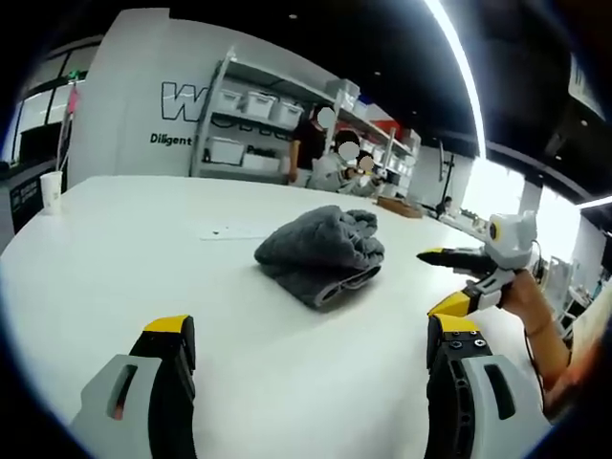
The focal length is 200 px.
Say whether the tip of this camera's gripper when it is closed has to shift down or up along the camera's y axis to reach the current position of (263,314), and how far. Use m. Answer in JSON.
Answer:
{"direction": "down", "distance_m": 0.034}

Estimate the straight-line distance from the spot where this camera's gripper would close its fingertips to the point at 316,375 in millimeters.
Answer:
66

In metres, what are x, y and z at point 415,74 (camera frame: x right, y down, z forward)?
(1.644, -2.417, 2.150)

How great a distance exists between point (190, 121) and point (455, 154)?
6.311m

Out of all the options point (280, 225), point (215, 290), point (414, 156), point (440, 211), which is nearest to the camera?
point (215, 290)

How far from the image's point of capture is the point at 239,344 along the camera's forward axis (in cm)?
14.2

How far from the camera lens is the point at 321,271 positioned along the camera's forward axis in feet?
0.742

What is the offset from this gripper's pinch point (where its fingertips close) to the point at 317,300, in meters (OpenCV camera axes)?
(0.011, 0.024, 0.080)

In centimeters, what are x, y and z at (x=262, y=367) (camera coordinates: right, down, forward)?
(-3.7, 10.7, 12.7)

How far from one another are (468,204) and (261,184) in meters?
5.527

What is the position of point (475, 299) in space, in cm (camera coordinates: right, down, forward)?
(18.2, 7.8, 15.8)

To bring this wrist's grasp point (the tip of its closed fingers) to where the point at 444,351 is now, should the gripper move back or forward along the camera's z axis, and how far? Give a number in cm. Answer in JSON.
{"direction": "back", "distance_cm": 6.3}

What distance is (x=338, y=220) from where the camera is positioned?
0.691 ft

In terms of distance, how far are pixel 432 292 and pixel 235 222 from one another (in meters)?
0.405

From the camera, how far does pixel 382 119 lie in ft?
13.430

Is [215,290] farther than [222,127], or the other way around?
[222,127]

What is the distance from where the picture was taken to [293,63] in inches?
88.01

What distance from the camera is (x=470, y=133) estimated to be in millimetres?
3270

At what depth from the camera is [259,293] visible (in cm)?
21.7

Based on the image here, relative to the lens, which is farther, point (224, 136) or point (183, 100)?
point (224, 136)

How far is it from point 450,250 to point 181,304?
38.2 cm

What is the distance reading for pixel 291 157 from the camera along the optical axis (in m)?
1.939

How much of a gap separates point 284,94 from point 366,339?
2.998 m

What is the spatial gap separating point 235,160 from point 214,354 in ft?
7.543

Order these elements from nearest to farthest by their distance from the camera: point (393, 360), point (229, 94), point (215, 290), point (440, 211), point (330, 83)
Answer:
point (393, 360)
point (215, 290)
point (229, 94)
point (440, 211)
point (330, 83)

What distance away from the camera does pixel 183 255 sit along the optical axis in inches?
9.26
